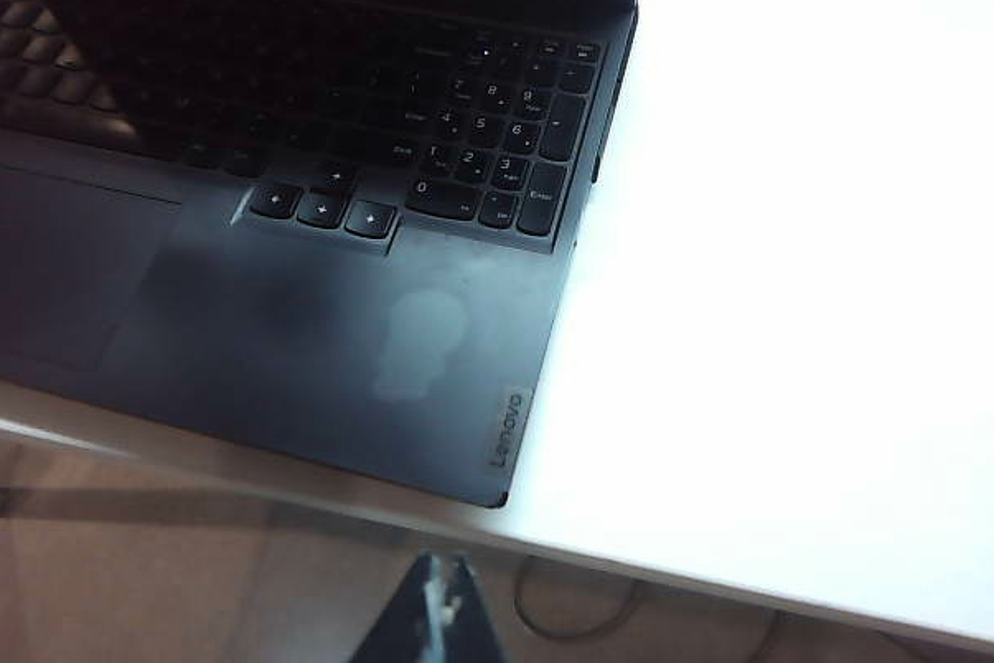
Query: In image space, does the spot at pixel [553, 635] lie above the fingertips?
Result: no
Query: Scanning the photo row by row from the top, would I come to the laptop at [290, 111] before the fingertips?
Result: yes
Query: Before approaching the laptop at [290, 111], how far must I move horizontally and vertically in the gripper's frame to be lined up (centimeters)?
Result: 9.1cm left and 3.3cm down
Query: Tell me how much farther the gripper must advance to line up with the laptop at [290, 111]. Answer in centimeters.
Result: 25.1cm
